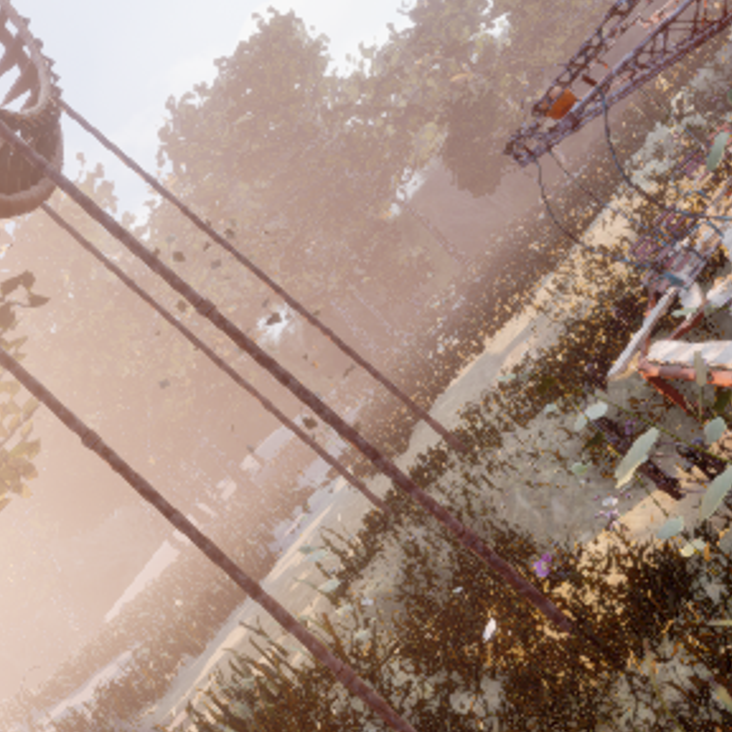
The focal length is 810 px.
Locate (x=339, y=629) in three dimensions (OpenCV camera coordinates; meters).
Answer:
(-0.61, 4.77, 15.15)

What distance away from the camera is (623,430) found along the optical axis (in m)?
13.2

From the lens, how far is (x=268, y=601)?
9422mm

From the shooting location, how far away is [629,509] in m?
11.5

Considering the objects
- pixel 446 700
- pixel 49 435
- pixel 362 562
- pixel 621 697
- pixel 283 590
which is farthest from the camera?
pixel 49 435

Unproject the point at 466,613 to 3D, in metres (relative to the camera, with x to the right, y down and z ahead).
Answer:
(1.36, 3.63, 12.57)

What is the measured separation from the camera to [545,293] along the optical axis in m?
26.5

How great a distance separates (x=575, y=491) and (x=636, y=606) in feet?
14.5

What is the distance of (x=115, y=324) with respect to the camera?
61639 mm

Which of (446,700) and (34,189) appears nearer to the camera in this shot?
(446,700)

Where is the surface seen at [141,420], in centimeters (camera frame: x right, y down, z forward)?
(-1695, 399, 5860)

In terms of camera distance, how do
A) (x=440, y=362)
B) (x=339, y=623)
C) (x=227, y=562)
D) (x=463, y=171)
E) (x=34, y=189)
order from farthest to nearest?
(x=463, y=171)
(x=440, y=362)
(x=339, y=623)
(x=34, y=189)
(x=227, y=562)

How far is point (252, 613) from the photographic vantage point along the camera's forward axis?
2596cm

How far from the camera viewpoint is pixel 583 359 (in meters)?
14.9

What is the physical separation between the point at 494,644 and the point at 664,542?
9.30 feet

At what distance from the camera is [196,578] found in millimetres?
45846

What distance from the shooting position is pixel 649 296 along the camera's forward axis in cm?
1473

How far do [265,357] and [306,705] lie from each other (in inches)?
193

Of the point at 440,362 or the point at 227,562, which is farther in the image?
the point at 440,362

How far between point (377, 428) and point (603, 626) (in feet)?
87.7

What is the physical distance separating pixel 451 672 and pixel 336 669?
249cm

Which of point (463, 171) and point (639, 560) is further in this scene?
point (463, 171)

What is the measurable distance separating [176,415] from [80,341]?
11662mm
